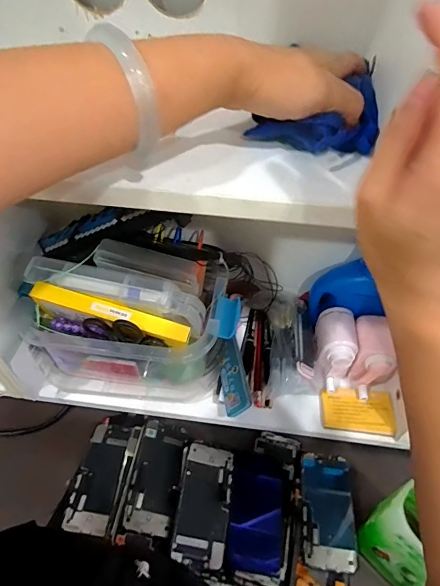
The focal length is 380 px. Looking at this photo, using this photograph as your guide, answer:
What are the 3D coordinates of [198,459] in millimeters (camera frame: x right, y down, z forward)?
(-30, 236, 545)

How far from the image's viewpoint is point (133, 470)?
0.530 m

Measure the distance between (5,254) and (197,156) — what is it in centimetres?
28.3

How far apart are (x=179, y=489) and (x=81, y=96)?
48.8cm

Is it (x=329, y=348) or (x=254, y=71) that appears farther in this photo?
(x=329, y=348)

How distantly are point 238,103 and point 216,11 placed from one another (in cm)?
15.9

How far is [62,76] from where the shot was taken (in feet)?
0.593

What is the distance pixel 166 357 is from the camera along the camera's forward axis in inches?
17.30

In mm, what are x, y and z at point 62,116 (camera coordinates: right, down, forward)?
(-77, -86, 188)

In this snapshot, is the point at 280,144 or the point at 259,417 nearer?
the point at 280,144

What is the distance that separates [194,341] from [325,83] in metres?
0.291

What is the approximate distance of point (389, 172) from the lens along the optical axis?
6.83 inches

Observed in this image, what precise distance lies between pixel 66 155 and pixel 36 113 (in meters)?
0.028

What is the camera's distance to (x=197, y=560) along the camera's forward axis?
1.552 feet

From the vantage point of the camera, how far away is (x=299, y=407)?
524 mm

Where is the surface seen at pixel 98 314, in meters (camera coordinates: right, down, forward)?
(-0.130, 0.023, 0.410)

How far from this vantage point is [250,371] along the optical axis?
520mm

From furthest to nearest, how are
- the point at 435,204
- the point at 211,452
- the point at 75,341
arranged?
the point at 211,452
the point at 75,341
the point at 435,204

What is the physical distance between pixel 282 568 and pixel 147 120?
541 mm

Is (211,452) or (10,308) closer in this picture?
(10,308)

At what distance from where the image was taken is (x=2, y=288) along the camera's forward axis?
442mm

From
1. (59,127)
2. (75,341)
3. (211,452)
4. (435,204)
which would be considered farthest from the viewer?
(211,452)

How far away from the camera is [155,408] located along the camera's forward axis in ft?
1.715
